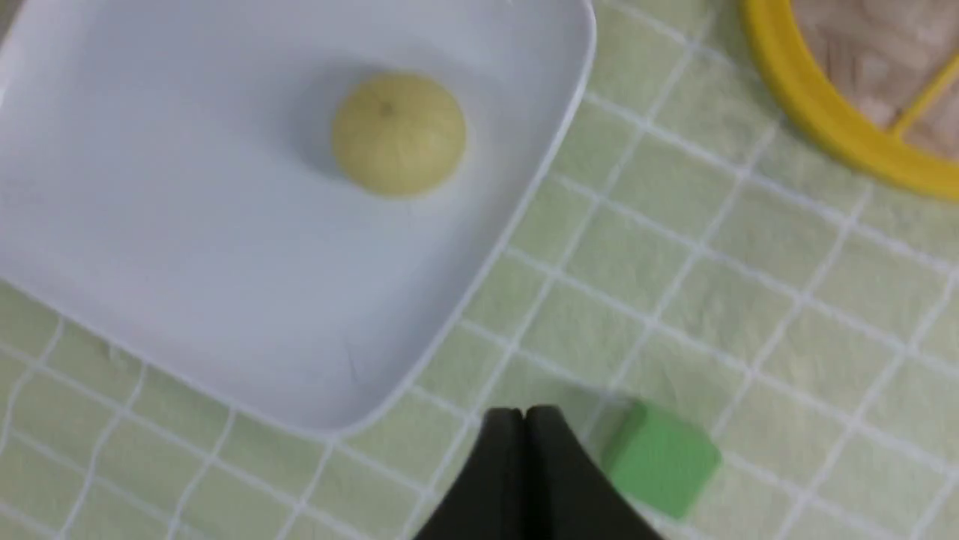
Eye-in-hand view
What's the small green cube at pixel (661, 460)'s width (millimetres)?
Maybe 40 millimetres.

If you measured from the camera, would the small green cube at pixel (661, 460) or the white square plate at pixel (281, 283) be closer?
Pretty sure it's the small green cube.

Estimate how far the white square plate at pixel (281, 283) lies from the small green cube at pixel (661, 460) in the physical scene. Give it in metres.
The distance is about 0.183 metres.

